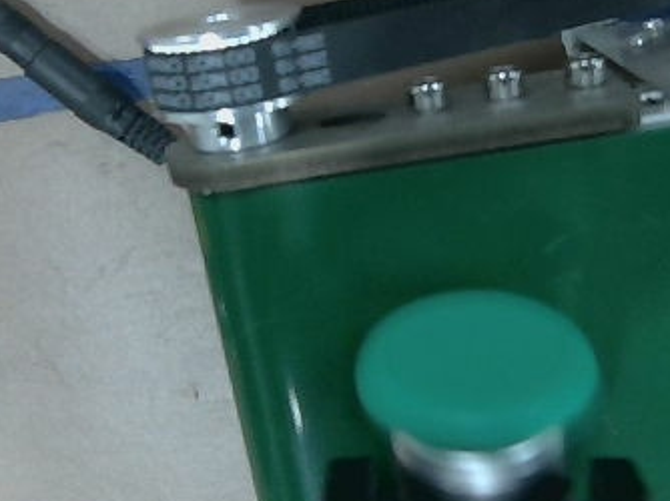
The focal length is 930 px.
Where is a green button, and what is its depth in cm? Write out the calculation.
Position in the image: (466, 369)
Edge pixels: (356, 370), (596, 370)
Size in pixels = 596 − 356 = 240 px
Real size ≈ 4.1 cm
Depth = focal length × real size / size in pixels = 930 × 4.1 / 240 = 15.9 cm
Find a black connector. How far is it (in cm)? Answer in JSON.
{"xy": [51, 67], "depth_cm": 21.1}
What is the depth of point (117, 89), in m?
0.22
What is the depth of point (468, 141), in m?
0.16
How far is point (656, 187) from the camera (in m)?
0.17
